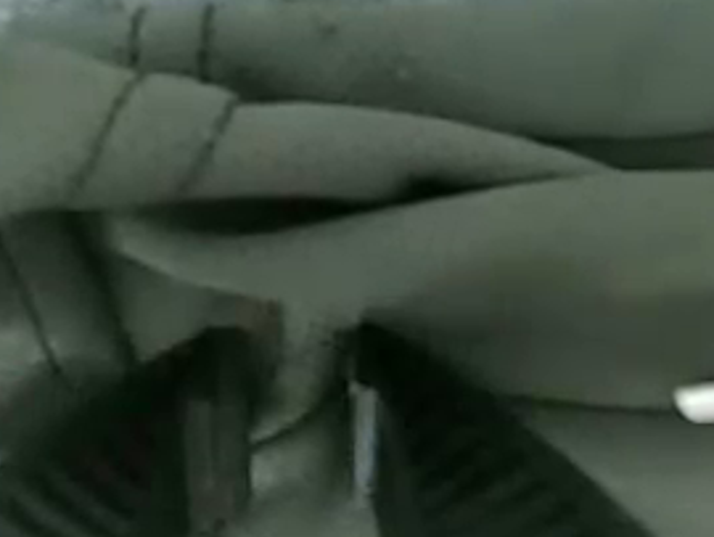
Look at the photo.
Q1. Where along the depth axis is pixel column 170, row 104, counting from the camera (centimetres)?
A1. Roughly 10.8 centimetres

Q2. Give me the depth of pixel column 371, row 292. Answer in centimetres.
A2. Roughly 12.3 centimetres

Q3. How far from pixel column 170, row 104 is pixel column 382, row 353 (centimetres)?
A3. Roughly 3.5 centimetres

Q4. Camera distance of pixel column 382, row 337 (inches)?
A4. Roughly 5.1 inches

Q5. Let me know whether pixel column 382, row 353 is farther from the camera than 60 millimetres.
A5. Yes

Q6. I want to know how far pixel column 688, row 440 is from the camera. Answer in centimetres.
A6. Roughly 13.4 centimetres

